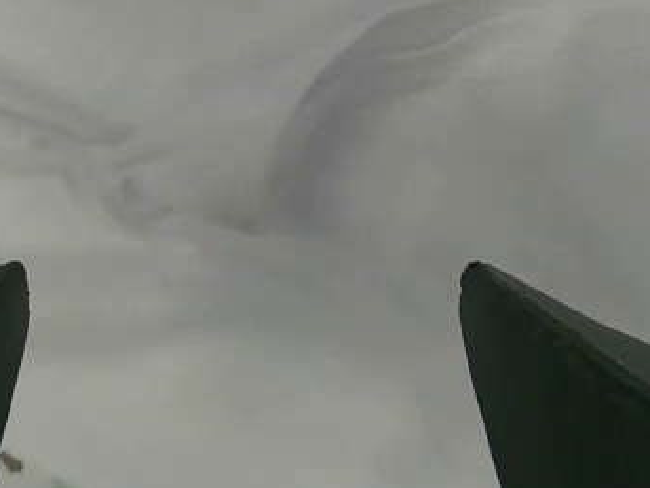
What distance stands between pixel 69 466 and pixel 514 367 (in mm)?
189

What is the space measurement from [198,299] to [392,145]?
0.251 feet

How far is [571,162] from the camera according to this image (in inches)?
8.46

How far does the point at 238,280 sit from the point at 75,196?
0.06 m

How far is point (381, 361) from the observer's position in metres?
0.24

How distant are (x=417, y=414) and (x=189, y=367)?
0.07 m

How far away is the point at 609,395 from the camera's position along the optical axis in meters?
0.09

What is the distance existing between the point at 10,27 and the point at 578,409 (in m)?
0.18

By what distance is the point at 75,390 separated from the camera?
24.7 centimetres

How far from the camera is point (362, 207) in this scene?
0.725 feet

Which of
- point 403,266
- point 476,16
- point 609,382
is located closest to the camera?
point 609,382

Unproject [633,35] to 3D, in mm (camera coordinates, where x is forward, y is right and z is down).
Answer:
(202, 81, -55)

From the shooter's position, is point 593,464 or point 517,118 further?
point 517,118

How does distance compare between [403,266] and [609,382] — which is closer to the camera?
[609,382]

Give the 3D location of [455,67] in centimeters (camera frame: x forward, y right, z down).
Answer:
(20.6, 3.5, -4.8)

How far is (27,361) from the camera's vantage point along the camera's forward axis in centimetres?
24.4

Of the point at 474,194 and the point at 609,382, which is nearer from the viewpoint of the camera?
the point at 609,382

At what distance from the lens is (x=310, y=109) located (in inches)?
8.30

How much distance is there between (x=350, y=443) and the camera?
0.25 m

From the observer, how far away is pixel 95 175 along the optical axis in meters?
0.22

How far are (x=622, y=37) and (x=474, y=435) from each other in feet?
0.42

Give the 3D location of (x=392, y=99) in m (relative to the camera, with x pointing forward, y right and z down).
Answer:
(0.209, 0.018, -0.040)

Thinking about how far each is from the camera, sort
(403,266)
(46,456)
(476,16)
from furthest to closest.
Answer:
(46,456) > (403,266) > (476,16)
